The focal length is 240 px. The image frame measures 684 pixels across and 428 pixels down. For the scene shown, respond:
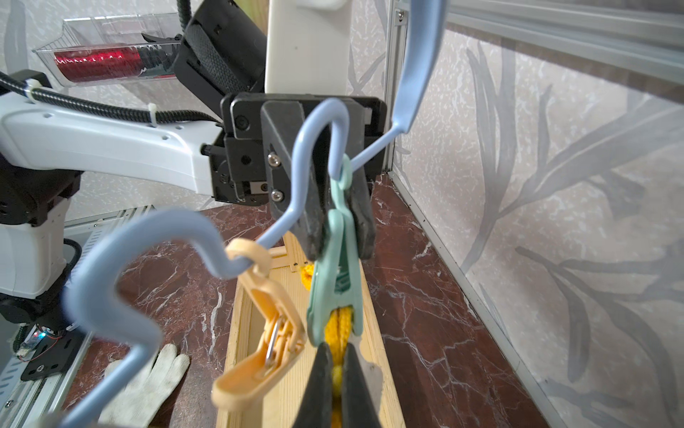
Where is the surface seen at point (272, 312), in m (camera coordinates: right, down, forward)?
(-0.023, 0.034, 0.089)

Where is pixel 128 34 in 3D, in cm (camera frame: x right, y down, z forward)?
(-39.7, -32.6, 46.4)

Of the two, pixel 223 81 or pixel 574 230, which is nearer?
pixel 223 81

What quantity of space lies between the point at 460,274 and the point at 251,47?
0.511 meters

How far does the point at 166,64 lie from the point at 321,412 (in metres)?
0.561

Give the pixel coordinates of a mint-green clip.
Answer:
(335, 282)

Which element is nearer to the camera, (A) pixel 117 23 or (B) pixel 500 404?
(B) pixel 500 404

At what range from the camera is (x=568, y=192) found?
0.285 meters

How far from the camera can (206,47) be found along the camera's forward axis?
0.172 m

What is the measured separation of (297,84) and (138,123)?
0.173 meters

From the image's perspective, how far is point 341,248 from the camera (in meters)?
0.096

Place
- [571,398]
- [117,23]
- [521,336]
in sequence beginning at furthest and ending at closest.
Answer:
[117,23]
[521,336]
[571,398]

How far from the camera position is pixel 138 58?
0.415m

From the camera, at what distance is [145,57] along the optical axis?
41.8cm

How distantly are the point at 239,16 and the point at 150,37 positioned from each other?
416mm

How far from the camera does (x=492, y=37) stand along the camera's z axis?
0.342m

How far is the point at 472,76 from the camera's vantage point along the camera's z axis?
15.33 inches

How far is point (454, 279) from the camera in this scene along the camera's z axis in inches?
19.30
